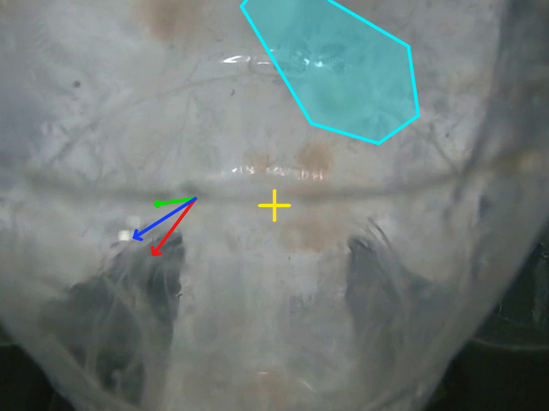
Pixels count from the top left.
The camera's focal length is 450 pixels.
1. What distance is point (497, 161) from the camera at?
12.0 inches
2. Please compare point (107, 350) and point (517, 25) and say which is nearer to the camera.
point (107, 350)
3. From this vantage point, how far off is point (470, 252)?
11.4 inches
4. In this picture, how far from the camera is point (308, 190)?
11.3 inches
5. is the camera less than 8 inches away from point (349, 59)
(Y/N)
N
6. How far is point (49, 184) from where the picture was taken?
10.8 inches
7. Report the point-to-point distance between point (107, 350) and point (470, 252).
10.2 inches
